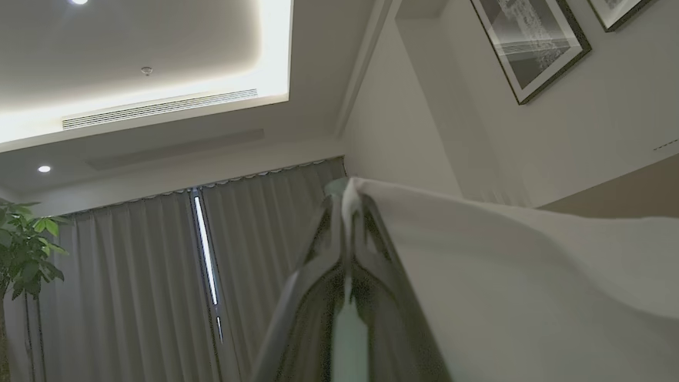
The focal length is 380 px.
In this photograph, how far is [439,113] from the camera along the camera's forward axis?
1926 mm

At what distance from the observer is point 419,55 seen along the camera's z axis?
2025mm

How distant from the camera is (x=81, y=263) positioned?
3180 millimetres

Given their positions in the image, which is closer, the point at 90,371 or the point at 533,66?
the point at 533,66

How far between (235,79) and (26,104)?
139.3cm

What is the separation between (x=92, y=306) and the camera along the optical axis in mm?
3095

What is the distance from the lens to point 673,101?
1069 millimetres

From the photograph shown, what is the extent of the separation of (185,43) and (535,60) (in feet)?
6.737

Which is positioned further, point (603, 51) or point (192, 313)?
point (192, 313)

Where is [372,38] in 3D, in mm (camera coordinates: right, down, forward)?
(209, -976, 2353)

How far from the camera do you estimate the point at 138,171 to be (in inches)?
135.40

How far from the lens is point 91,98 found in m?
2.624

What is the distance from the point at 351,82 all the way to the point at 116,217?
7.789 feet

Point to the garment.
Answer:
[545, 299]

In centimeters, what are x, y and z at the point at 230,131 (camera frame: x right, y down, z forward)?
(-95.2, -52.5, 328.6)

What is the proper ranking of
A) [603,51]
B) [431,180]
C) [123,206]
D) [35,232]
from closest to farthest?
[603,51]
[431,180]
[35,232]
[123,206]

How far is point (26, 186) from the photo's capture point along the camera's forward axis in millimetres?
3150

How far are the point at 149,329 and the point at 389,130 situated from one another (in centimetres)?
251.9
